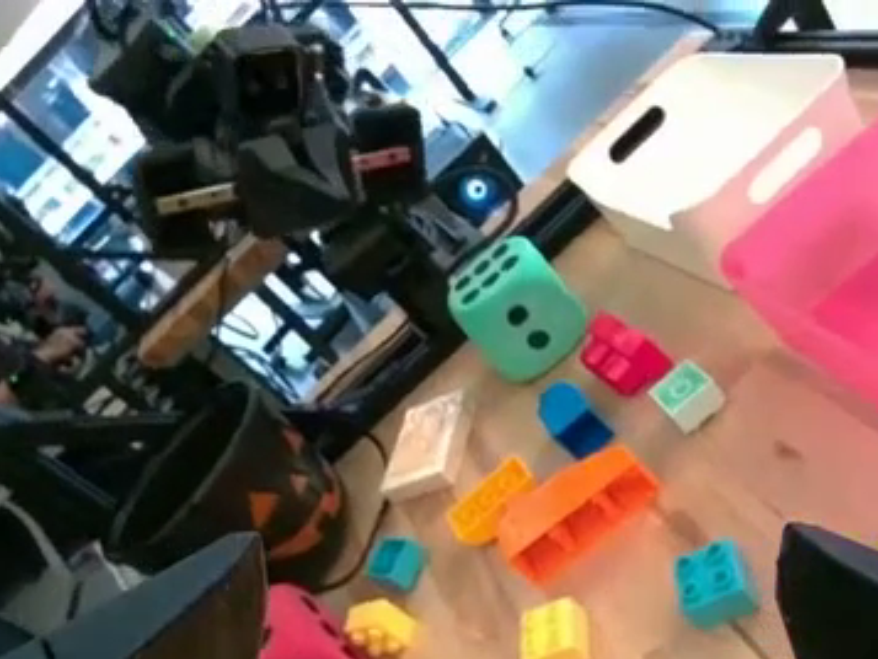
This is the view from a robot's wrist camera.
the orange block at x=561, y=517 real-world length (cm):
9.3
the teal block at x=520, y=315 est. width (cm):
10.4
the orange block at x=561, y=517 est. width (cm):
4.5
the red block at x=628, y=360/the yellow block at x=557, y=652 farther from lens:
red block
